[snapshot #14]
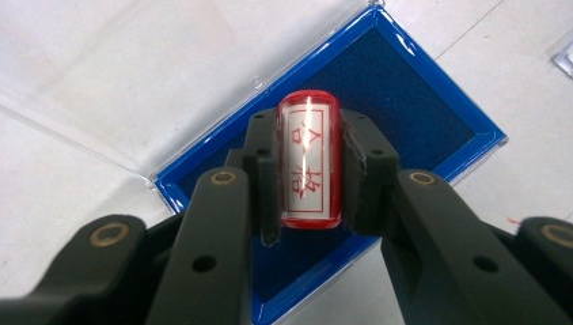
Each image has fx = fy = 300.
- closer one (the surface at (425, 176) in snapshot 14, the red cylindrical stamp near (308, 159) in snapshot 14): surface at (425, 176) in snapshot 14
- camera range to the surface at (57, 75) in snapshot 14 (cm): 16.4
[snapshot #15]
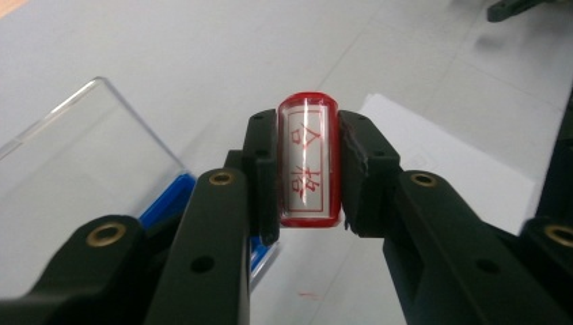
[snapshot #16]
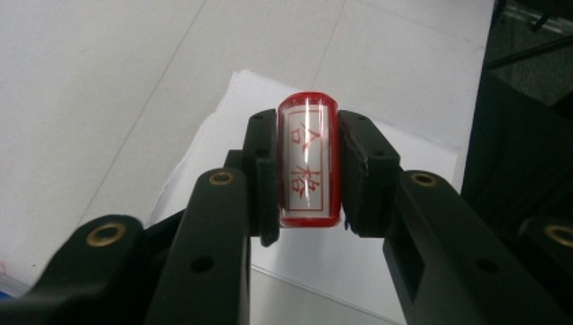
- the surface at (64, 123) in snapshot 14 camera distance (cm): 16.1
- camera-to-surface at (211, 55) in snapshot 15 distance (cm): 27.8
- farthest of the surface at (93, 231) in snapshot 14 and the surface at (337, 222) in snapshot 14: surface at (337, 222) in snapshot 14
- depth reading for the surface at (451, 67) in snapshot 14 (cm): 14.4
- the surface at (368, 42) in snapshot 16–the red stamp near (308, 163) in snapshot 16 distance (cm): 14.2
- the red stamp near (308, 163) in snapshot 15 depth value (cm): 10.3
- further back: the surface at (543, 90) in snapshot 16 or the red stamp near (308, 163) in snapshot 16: surface at (543, 90) in snapshot 16
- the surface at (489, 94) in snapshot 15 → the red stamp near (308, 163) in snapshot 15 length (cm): 25.8
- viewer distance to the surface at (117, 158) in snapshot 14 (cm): 15.5
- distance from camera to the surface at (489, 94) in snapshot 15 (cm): 27.4
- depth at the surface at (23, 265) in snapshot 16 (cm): 15.0
